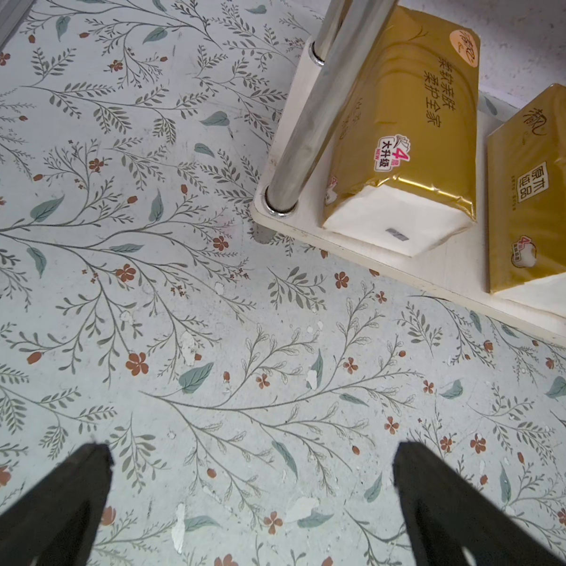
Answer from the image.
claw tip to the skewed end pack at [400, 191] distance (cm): 16.7
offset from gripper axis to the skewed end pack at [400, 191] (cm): right 8.7, up 4.6
